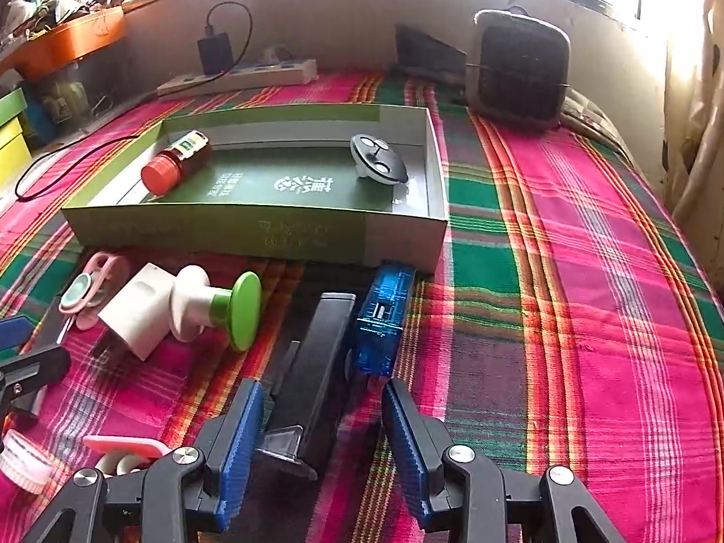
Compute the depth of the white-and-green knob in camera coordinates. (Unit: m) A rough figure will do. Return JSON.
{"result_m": 0.13}
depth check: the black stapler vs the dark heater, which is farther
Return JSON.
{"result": "dark heater"}
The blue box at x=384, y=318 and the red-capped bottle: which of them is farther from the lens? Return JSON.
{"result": "red-capped bottle"}
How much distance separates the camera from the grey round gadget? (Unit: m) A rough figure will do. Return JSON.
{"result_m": 0.21}
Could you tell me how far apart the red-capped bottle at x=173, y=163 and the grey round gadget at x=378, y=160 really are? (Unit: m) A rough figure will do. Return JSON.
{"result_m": 0.15}
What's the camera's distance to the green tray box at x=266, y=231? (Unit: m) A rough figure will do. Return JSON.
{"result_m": 0.17}
